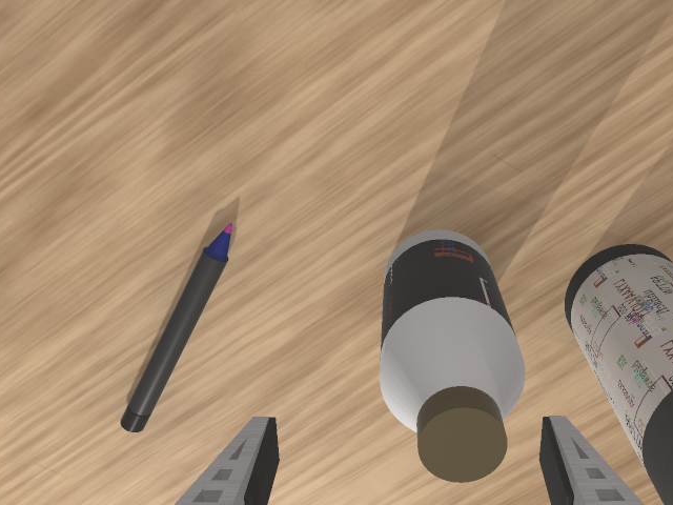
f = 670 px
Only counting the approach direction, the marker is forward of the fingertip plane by 173 mm.
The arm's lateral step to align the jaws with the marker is 120 mm to the left.
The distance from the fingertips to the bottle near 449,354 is 81 mm.
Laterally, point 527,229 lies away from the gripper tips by 60 mm to the right.
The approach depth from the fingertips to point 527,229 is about 191 mm.
